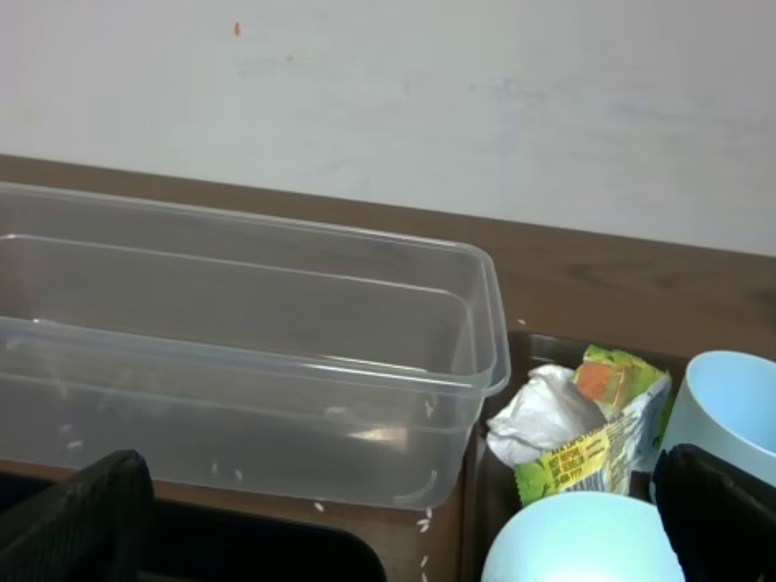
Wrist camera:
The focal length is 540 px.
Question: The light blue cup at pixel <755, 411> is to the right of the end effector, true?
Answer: yes

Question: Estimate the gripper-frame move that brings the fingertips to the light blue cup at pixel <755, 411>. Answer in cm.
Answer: Move the gripper 18.5 centimeters right, 11.1 centimeters down and 15.3 centimeters forward.

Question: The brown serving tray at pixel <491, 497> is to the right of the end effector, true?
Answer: yes

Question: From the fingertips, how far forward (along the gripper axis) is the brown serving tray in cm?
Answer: Still 13.8 centimeters.

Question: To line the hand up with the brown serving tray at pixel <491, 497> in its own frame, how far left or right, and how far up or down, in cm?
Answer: You'd move 4.6 centimeters right and 15.7 centimeters down.

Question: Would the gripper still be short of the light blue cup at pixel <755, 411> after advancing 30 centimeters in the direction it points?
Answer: no

